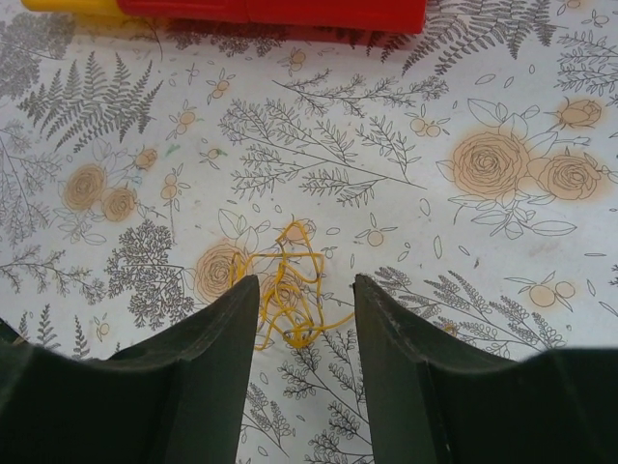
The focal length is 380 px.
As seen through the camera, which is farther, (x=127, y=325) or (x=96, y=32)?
(x=96, y=32)

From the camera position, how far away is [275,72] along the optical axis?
0.909 feet

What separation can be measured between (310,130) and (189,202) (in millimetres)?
97

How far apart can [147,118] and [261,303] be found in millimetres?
182

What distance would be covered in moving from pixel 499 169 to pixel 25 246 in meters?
0.342

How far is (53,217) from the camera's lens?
29.4 cm

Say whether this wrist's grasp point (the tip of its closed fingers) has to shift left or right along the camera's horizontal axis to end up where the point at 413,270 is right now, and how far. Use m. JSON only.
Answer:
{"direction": "right", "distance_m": 0.059}

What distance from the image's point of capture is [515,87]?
22.4 cm

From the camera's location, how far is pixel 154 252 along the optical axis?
0.259m

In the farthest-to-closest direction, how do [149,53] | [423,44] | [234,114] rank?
1. [149,53]
2. [234,114]
3. [423,44]

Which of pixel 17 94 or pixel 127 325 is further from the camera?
pixel 17 94

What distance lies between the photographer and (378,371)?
10.3cm

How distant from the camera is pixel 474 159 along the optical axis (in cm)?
21.8

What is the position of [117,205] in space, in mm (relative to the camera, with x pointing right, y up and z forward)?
(-143, 23, 280)

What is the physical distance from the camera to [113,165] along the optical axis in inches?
11.55

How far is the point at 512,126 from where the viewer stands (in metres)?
0.218

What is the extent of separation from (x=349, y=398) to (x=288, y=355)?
0.132 feet

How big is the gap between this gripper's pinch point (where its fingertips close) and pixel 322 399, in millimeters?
86

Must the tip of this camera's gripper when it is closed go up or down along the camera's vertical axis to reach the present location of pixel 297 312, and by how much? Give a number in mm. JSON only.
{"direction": "down", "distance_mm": 25}

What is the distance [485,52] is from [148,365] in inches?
10.25

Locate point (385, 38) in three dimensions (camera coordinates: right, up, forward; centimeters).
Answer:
(5.3, 13.7, 26.0)

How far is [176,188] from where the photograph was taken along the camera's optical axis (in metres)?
0.270

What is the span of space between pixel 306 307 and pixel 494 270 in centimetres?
10.4

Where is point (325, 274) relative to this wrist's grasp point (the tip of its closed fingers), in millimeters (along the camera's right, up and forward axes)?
(11, -3, 73)

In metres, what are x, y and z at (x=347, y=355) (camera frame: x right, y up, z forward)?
(0.020, -0.064, 0.205)

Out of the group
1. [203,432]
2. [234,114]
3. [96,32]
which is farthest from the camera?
[96,32]
